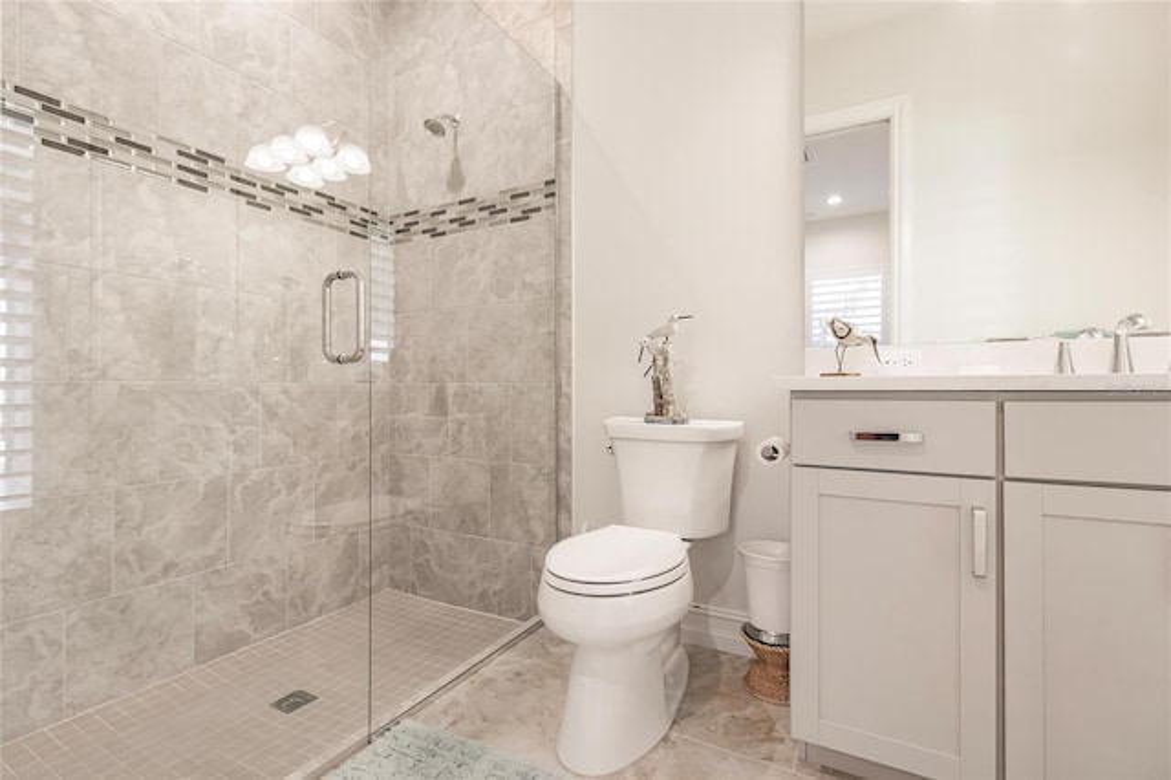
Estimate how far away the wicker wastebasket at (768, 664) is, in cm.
159.5
